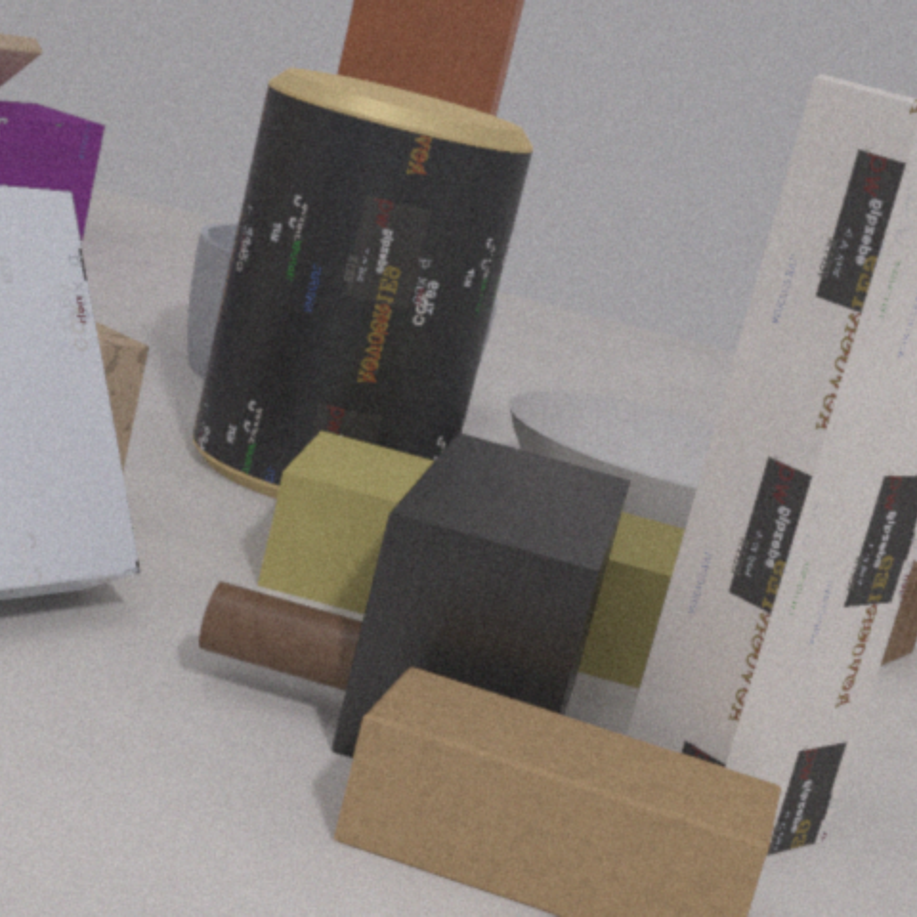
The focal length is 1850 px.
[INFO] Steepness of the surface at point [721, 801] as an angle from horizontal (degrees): 0
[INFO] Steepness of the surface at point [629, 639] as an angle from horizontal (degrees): 90
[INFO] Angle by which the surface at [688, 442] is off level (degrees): 60
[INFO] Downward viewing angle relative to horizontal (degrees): 14
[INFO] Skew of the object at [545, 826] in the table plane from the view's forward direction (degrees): 79
